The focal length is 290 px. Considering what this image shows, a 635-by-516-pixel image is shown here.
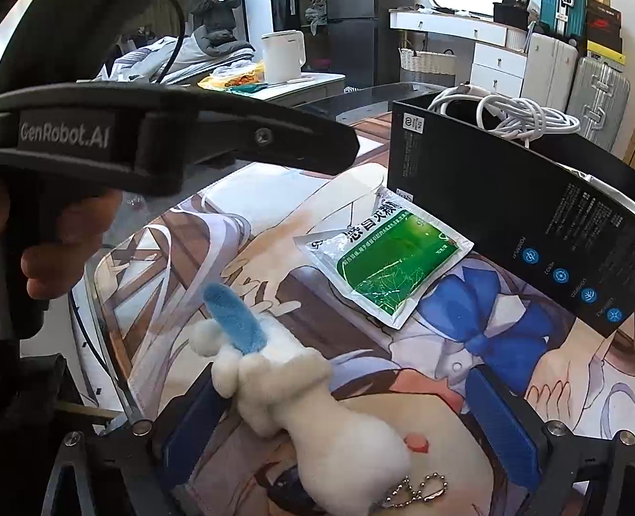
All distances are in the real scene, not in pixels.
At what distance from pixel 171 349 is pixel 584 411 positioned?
0.692ft

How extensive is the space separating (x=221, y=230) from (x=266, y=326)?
10.5 centimetres

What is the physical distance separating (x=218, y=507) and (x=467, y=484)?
0.10 m

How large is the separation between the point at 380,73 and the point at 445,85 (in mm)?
633

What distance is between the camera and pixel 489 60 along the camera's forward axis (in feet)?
4.13

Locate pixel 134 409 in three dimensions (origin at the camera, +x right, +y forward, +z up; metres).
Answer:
(-0.092, 0.106, -0.069)

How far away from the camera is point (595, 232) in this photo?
0.09m

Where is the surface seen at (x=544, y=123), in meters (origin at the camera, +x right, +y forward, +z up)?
(0.139, 0.128, 0.092)

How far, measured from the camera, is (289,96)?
2.878ft

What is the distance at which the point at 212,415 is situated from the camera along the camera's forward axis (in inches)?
3.40

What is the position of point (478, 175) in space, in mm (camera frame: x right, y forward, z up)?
(82, 131, 45)

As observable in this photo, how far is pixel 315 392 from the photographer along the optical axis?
3.59 inches

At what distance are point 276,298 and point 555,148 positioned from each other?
0.777 feet

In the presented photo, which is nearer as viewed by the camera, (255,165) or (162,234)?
(162,234)

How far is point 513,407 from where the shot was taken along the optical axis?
0.07 m

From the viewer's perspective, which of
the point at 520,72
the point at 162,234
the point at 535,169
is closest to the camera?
the point at 535,169

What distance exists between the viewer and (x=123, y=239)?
201mm

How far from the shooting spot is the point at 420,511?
0.229 ft

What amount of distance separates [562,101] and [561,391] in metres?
1.87

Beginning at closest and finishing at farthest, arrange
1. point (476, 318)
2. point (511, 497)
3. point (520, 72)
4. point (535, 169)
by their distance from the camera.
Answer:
point (511, 497), point (535, 169), point (476, 318), point (520, 72)

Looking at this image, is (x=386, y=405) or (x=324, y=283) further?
(x=324, y=283)

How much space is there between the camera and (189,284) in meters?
0.16

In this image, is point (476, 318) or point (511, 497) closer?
point (511, 497)
